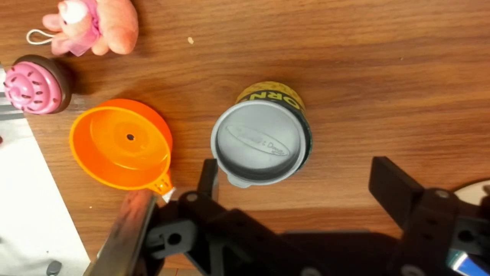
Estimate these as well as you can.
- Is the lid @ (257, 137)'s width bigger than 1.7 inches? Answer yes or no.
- yes
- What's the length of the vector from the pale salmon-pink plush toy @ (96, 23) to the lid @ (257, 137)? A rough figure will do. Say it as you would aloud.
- six inches
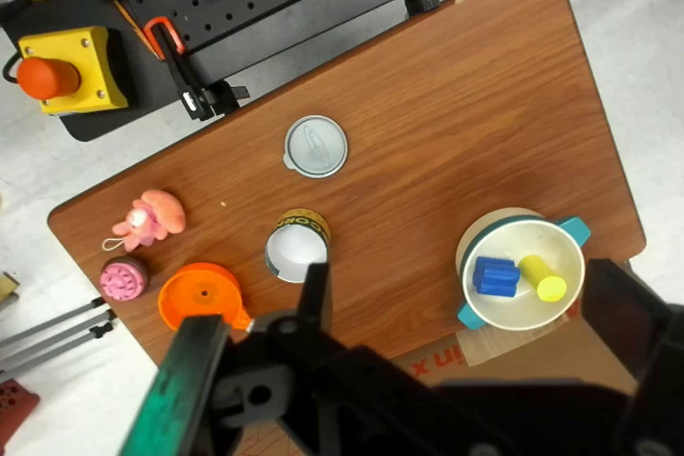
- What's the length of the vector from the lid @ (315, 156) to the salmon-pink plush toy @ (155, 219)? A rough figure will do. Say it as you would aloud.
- seven inches
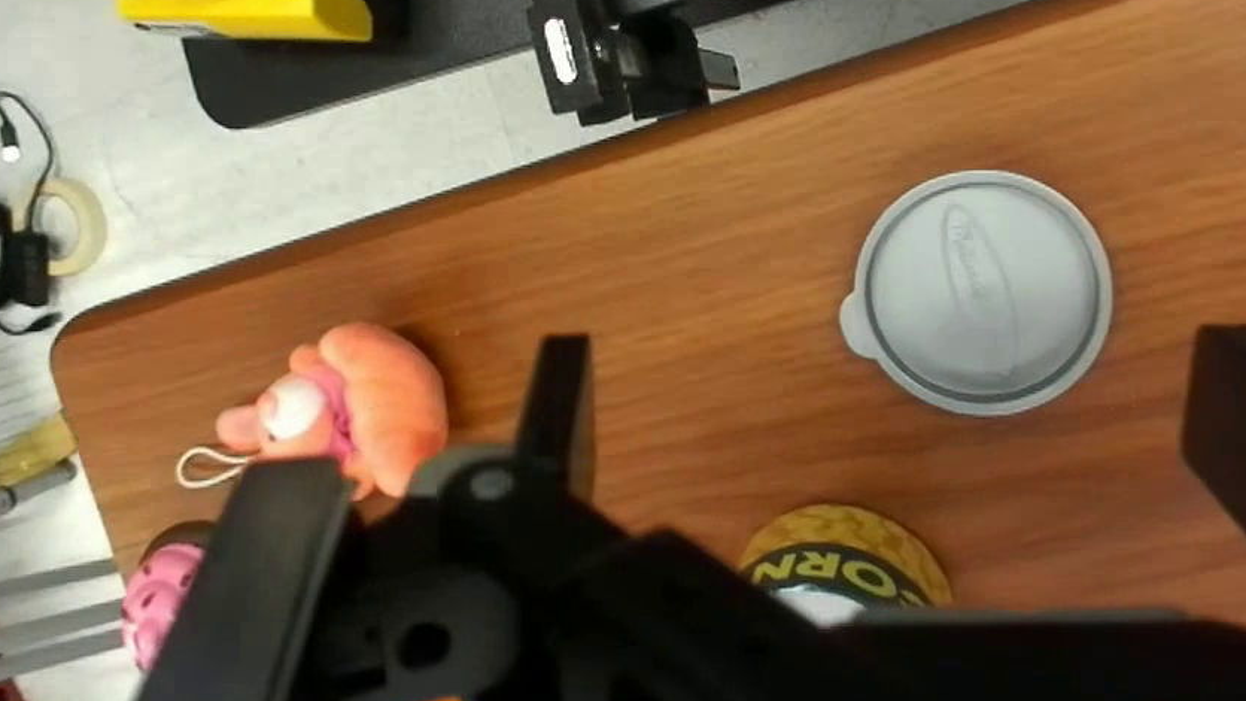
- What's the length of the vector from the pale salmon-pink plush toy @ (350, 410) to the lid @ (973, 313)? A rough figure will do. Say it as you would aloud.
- seven inches
